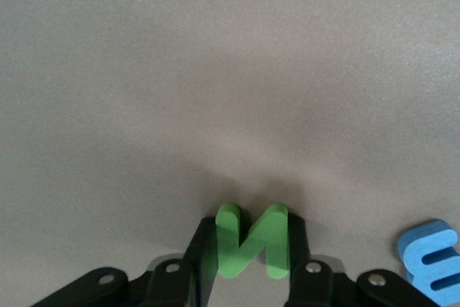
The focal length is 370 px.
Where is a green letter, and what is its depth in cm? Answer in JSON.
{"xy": [268, 234], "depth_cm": 14.6}
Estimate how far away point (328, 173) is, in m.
0.15
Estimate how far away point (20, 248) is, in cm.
16.0
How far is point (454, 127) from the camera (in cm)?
14.5
